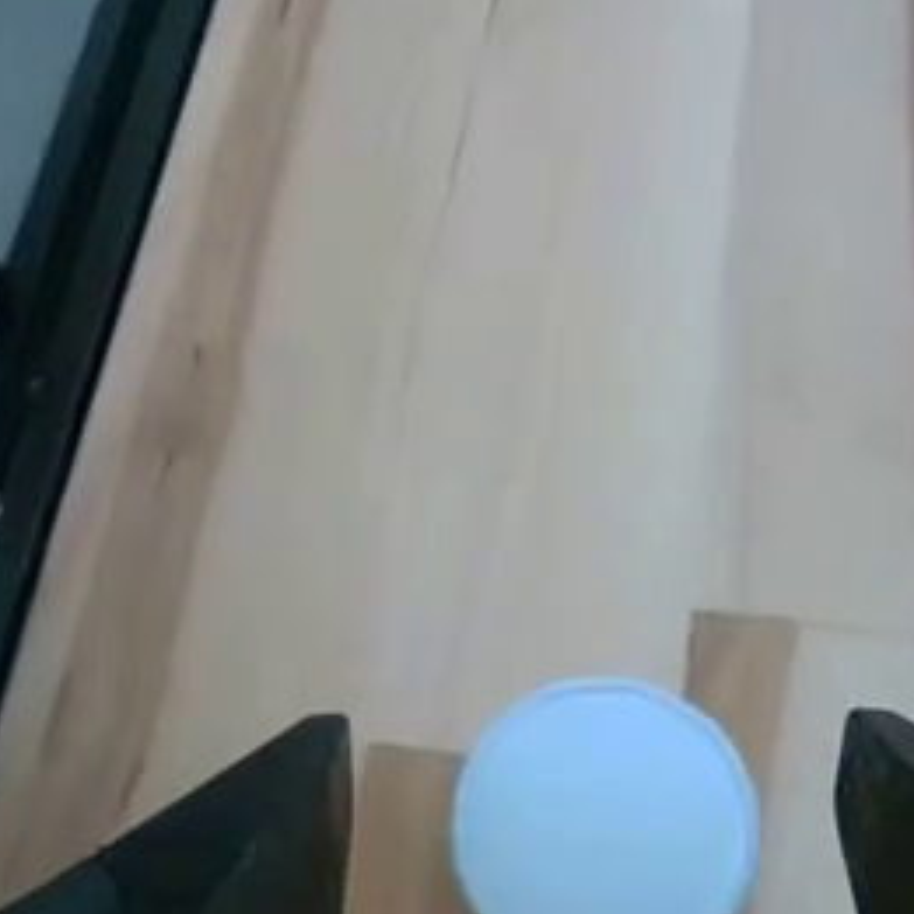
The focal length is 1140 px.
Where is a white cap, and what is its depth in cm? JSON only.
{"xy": [607, 807], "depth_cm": 9.5}
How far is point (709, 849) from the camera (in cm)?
9.3
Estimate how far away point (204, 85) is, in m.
0.204
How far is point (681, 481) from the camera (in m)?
0.173
